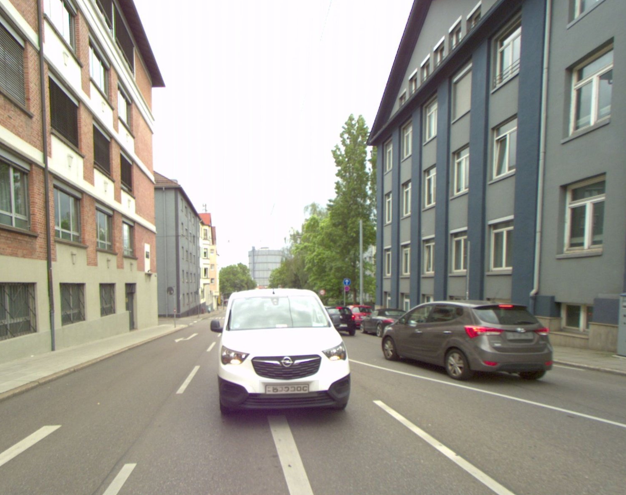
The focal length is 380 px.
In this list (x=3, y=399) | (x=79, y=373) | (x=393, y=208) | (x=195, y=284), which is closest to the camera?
(x=3, y=399)

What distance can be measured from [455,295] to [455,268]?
1.37 meters

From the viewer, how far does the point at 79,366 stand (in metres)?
9.11

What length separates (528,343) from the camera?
683 centimetres

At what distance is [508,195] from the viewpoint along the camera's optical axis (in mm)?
17135

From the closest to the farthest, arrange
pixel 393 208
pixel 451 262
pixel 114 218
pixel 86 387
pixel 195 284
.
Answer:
pixel 86 387 → pixel 114 218 → pixel 451 262 → pixel 393 208 → pixel 195 284

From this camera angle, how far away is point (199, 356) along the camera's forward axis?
1157 cm

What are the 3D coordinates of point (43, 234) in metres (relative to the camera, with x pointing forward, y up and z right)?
(11.20, 0.50, -8.80)

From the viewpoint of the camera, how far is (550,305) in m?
14.5

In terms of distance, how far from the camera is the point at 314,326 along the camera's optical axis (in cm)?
684

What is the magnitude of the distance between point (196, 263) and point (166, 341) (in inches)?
1453

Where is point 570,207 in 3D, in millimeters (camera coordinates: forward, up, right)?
(14642, 1102, 8086)

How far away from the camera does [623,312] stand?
11319 mm

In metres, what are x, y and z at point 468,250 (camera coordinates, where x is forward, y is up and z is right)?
(19.12, -0.29, 6.72)

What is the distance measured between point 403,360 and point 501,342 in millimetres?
2961

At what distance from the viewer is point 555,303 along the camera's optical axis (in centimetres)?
1439

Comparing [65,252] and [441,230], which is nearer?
[65,252]

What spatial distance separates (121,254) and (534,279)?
1837 cm

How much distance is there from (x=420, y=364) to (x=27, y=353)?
1081cm

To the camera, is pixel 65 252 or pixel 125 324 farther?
pixel 125 324

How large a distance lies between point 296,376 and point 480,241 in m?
15.9

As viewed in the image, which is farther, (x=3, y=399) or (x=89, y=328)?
(x=89, y=328)

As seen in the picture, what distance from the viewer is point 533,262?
15.4 meters
